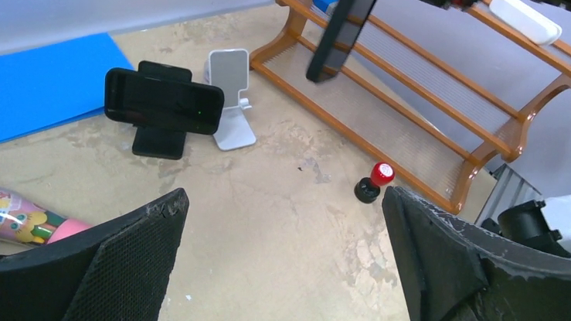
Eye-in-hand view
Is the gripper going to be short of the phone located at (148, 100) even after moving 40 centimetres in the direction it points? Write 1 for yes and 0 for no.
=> 0
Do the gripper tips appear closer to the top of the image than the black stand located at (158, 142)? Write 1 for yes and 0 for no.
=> 0
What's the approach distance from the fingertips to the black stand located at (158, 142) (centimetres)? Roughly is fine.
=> around 25 centimetres
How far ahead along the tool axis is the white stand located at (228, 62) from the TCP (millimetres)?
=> around 346 millimetres
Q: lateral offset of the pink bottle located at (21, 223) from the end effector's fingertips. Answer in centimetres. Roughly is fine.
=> left 29 centimetres
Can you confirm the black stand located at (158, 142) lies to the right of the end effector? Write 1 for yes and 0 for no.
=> 0
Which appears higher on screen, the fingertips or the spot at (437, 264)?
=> the fingertips
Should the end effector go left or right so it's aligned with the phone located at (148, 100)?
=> left
